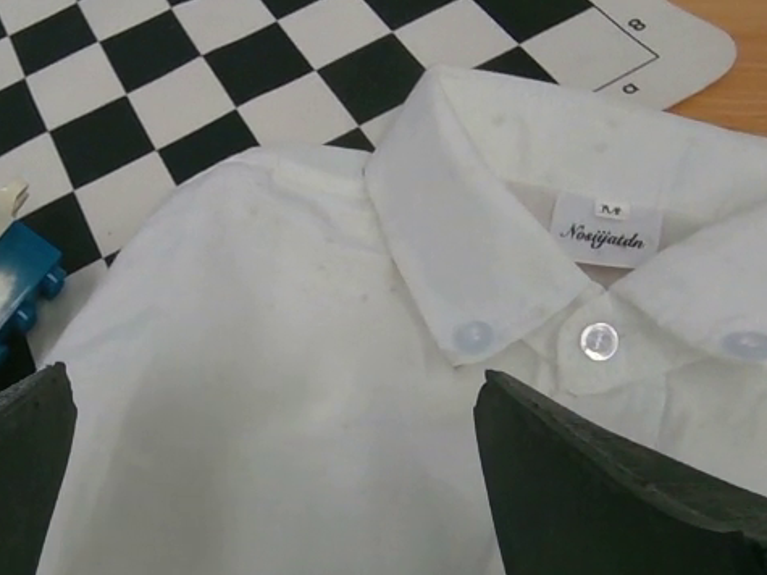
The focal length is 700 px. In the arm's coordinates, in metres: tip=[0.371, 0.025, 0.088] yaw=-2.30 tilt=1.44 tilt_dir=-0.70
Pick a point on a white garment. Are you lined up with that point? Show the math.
White garment: at (272, 554)
Going straight down, the gripper lands at: (311, 463)
Offset right in the picture: about -0.011 m
Offset up in the picture: about -0.024 m
Picture right, in the arm's axes = (cos(yaw), sin(yaw)) = (cos(-2.30), sin(-2.30)) = (-0.666, -0.746)
Picture up, in the arm's axes = (-sin(yaw), cos(yaw)) = (0.746, -0.666)
Move = offset right * picture right + offset up * picture up = -0.011 * (-0.666, -0.746) + (-0.024) * (0.746, -0.666) = (-0.011, 0.024) m
Goal = tip + move = (0.371, 0.025) + (-0.011, 0.024) = (0.360, 0.049) m
Distance to move = sqrt((-0.011)^2 + 0.024^2) = 0.026 m
Lined up (within 0.02 m)? 0.026 >= 0.02, so no
